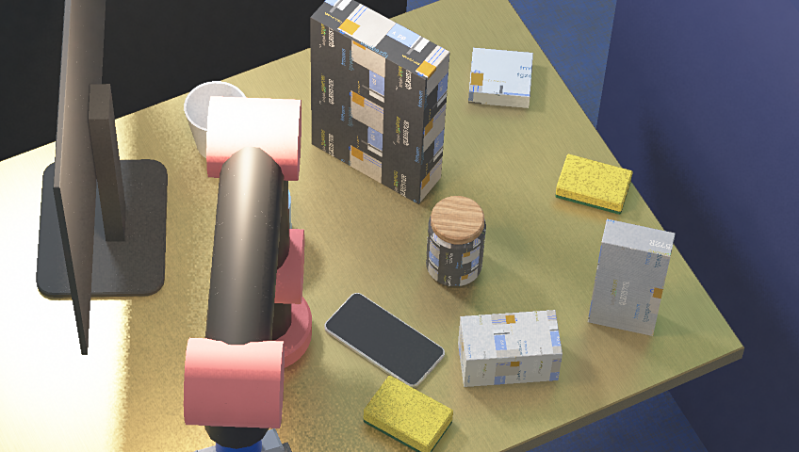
Question: Find the distance between the sponge located at (594, 184) and the camera. Measure in m.
Answer: approx. 3.10 m

Question: For this image, determine the depth of pixel (395, 163). Measure in m.
Answer: approx. 3.06 m

Question: Camera distance of pixel (275, 123), in m?
Answer: approx. 2.56 m

Question: The box located at (510, 347) — depth, in m?
Answer: approx. 2.89 m

Question: Looking at this photo, what's the depth of pixel (542, 269), in m?
Answer: approx. 3.05 m

Question: Would you say pixel (453, 165) lies more than 2.3 m from where the camera is? Return a boolean.
Answer: true

Question: How far is pixel (773, 10) from where the picture was taken, in m?
Answer: approx. 3.08 m

